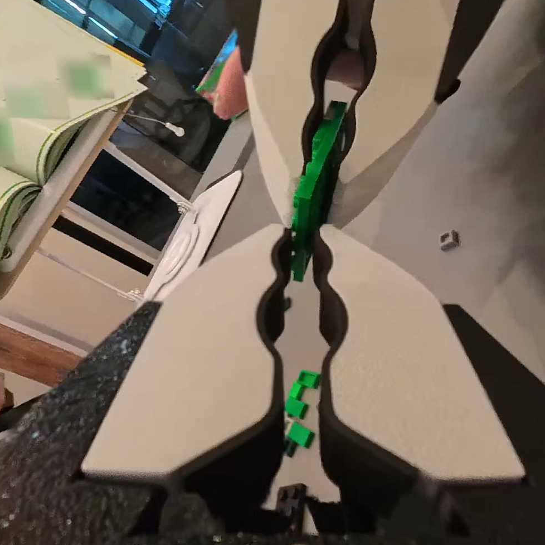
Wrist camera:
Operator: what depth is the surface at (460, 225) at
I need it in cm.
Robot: Roughly 20.5 centimetres.
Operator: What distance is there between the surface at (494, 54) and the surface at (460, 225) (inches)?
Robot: I get 4.8 inches.
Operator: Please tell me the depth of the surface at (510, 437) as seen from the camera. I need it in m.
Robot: I'd say 0.067 metres.
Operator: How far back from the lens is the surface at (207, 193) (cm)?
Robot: Depth: 63.8 centimetres.
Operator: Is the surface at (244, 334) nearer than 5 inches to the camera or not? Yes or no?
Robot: yes
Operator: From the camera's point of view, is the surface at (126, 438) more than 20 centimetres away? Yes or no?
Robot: no
